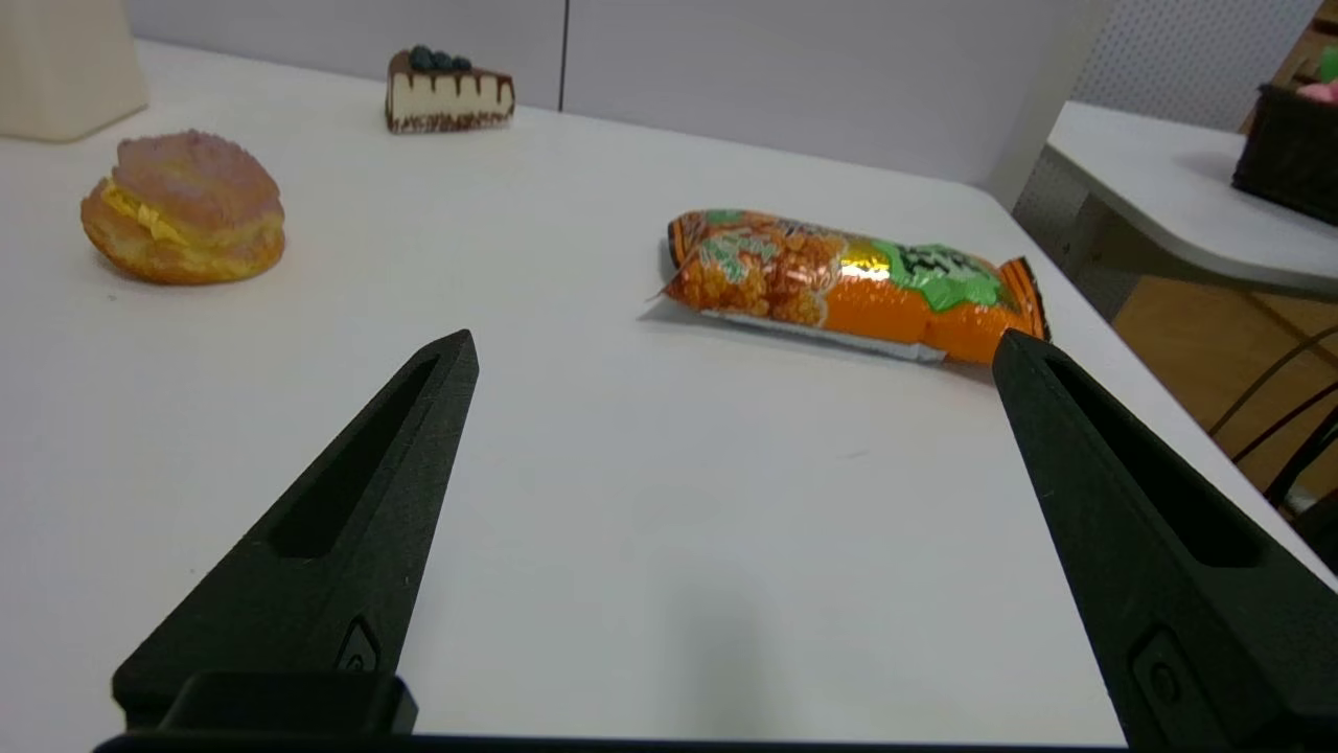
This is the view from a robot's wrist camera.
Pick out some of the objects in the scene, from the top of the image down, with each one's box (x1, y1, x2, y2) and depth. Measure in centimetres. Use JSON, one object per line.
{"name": "cake slice", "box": [386, 45, 515, 133], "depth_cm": 49.8}
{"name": "dark brown basket", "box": [1232, 85, 1338, 225], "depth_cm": 71.5}
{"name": "orange snack bag", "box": [665, 209, 1048, 364], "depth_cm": 33.9}

